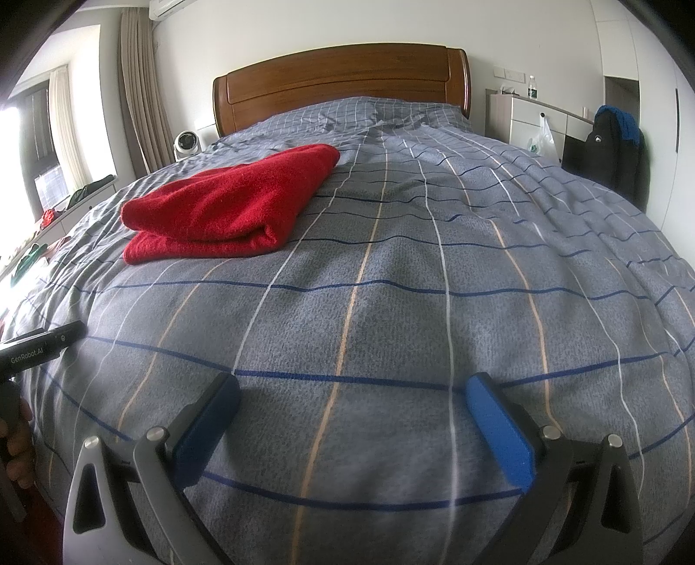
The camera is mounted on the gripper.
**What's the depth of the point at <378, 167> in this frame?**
0.332 meters

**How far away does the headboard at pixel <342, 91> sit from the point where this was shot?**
1.296 meters

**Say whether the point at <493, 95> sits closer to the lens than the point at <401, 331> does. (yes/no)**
no

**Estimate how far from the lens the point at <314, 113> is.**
1.138 meters

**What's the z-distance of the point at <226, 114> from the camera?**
1.443 meters

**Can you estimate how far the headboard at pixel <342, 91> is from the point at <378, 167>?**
1.476 meters

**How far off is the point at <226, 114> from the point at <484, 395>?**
2.159 meters

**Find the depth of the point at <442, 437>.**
0.079 meters

